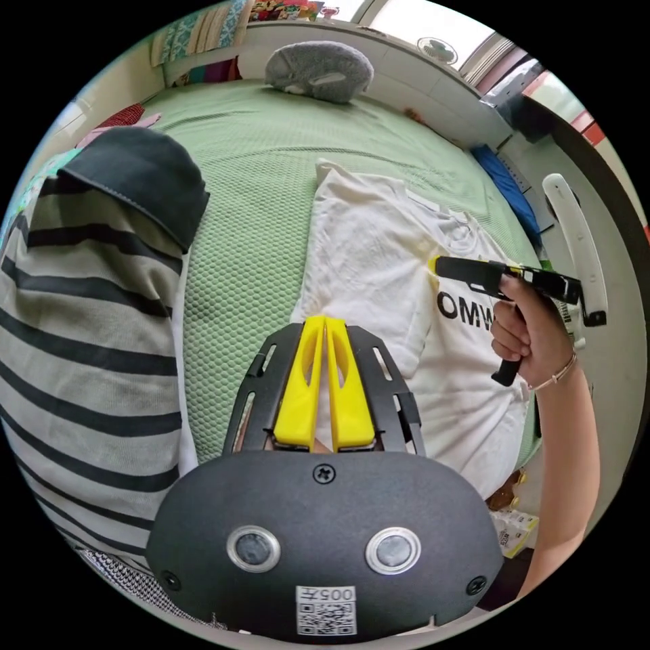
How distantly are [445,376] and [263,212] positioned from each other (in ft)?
1.087

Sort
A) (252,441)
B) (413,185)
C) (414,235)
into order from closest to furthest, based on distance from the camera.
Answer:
(252,441), (414,235), (413,185)

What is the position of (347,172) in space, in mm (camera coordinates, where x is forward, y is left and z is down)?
(225, -28, -228)

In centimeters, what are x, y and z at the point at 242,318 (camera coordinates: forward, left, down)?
(18.4, 8.9, -0.9)

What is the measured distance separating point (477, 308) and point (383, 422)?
0.329 m

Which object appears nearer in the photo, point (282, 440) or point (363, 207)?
point (282, 440)

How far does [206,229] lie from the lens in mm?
186

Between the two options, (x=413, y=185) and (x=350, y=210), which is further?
(x=413, y=185)

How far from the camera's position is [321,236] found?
0.696ft

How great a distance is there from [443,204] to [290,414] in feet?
1.637

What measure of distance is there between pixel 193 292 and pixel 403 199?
0.372 m

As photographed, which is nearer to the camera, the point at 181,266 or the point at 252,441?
the point at 252,441

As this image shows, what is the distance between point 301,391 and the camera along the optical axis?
0.255 feet

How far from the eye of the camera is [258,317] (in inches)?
7.44

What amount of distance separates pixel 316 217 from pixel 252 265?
3.91 inches

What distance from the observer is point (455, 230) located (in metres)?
0.315

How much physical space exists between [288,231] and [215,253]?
9.1cm

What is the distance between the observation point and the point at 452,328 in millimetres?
250

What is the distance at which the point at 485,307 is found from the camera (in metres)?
0.284

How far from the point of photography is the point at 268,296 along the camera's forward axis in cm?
19.6

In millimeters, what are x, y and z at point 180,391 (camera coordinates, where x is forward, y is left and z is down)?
(115, 115, 50)

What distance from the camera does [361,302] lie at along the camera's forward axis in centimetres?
22.0

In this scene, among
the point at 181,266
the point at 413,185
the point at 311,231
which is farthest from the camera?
the point at 413,185
